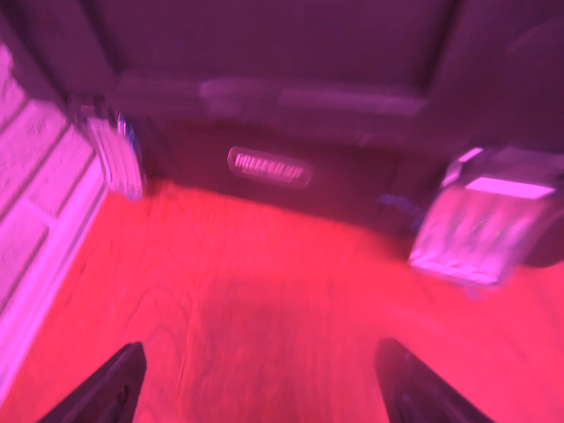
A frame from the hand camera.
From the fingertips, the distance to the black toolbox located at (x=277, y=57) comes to 4 inches.
